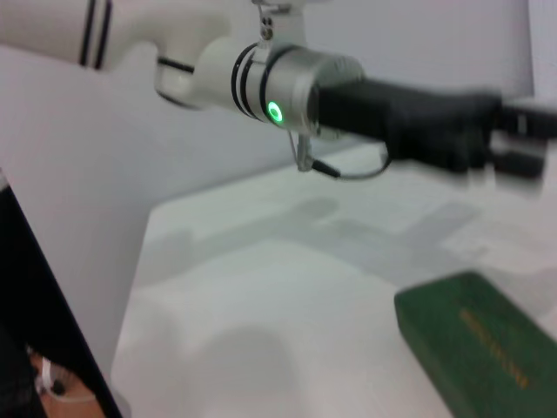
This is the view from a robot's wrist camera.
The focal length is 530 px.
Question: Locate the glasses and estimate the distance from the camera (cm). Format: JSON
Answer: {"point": null, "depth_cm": null}

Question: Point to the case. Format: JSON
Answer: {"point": [475, 348]}

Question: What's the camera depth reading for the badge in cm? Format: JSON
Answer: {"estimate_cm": null}

